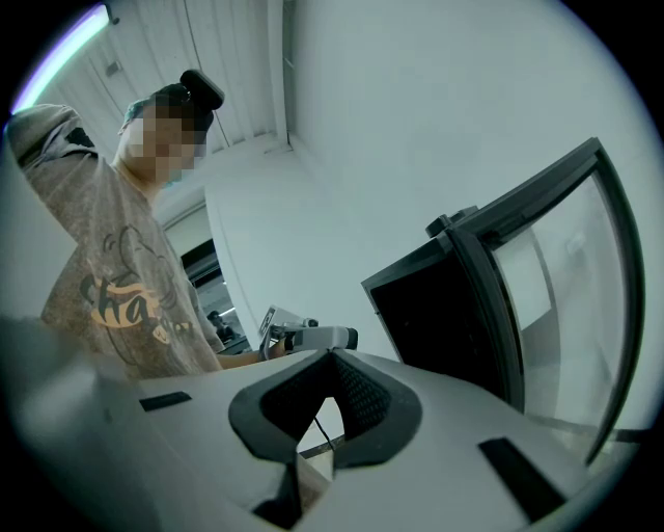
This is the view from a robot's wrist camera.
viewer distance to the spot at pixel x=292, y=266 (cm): 110.3
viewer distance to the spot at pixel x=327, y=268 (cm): 112.2
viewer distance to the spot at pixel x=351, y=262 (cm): 114.5
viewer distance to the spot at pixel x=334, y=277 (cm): 110.9
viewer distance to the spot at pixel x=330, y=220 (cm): 122.5
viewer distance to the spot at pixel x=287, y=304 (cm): 103.4
